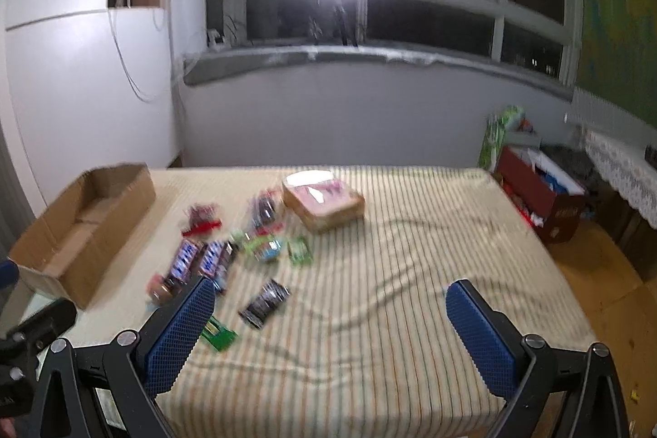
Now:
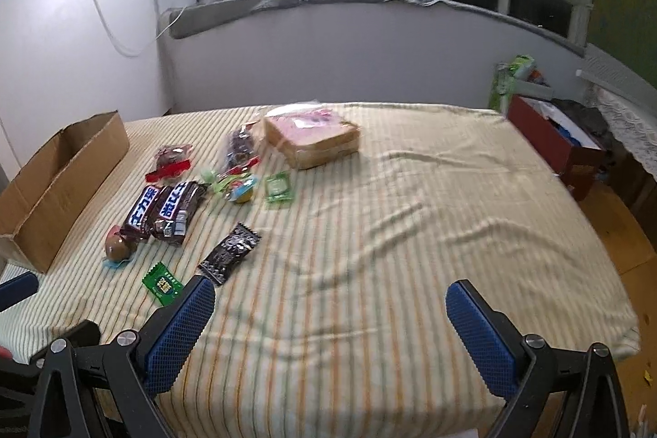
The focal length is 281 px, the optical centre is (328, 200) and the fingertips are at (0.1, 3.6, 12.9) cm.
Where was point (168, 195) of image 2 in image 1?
[205, 251]
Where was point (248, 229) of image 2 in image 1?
[278, 284]
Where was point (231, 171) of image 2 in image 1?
[258, 232]
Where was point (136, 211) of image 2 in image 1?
[178, 264]
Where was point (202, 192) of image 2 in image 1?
[234, 250]
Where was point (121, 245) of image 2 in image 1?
[166, 293]
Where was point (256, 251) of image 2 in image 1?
[286, 303]
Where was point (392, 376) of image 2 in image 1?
[393, 393]
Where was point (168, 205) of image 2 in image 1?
[208, 261]
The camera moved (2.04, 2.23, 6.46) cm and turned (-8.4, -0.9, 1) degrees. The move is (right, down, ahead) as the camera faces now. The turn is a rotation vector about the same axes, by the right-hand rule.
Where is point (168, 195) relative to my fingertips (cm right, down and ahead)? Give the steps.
In image 1: (205, 251)
Lens distortion: too large to triangulate
Depth ≈ 24.2 cm
Right of the camera ≈ -15.6 cm
Down from the camera ≈ -0.5 cm
From the fingertips = (right, down, depth) − fingertips = (-15.6, -0.5, 24.2) − (0.1, 3.6, 12.9) = (-15.7, -4.1, 11.3) cm
If I closed now, would that point be between the fingertips? no
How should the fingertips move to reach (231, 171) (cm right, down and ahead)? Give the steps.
In image 1: (258, 232)
Lens distortion: too large to triangulate
Depth ≈ 28.2 cm
Right of the camera ≈ -10.2 cm
Down from the camera ≈ -3.1 cm
From the fingertips = (right, down, depth) − fingertips = (-10.2, -3.1, 28.2) − (0.1, 3.6, 12.9) = (-10.3, -6.7, 15.3) cm
If I closed now, would that point be between the fingertips? no
